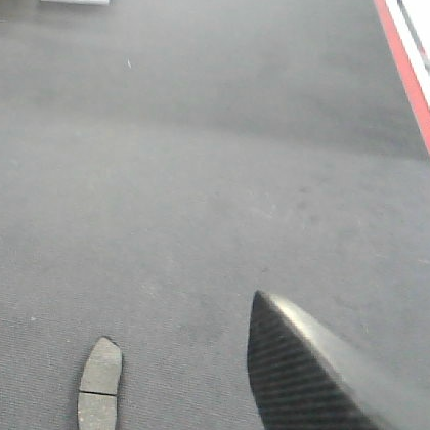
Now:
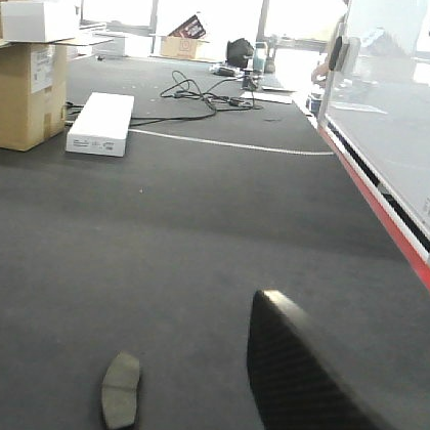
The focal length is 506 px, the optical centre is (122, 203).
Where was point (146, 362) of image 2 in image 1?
[128, 344]
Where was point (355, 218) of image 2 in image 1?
[379, 92]
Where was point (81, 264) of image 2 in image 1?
[57, 197]
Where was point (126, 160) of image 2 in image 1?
[112, 9]
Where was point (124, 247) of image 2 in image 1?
[107, 164]
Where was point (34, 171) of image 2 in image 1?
[0, 39]
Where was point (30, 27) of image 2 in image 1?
out of view
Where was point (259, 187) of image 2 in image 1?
[270, 46]
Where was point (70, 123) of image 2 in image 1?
out of view
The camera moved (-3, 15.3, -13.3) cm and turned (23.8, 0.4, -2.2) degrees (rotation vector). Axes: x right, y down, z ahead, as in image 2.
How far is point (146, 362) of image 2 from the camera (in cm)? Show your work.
In image 1: (128, 344)
Lens distortion: small
With the camera's turn undone = (128, 344) rotated by (-23.8, -0.4, 2.2) degrees = (114, 618)
Parallax in y = 618 - 362 = 256 px
Pixels from centre = 618 - 203 = 415 px
Depth = (focal length * move down - pixels from centre * move ahead) / parallax = (506 * 15.3 - 415 * (-13.3)) / 256 = (7741.8 - (-5519.5)) / 256 = 13261.3 / 256 = 51.8 cm
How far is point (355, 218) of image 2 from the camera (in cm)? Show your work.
In image 1: (379, 92)
Lens distortion: small
With the camera's turn undone = (379, 92) rotated by (-23.8, -0.4, 2.2) degrees = (375, 315)
Parallax in y = 315 - 218 = 97 px
Pixels from centre = 315 - 203 = 112 px
Depth = (focal length * move down - pixels from centre * move ahead) / parallax = (506 * 15.3 - 112 * (-13.3)) / 97 = (7741.8 - (-1489.6)) / 97 = 9231.4 / 97 = 95.2 cm
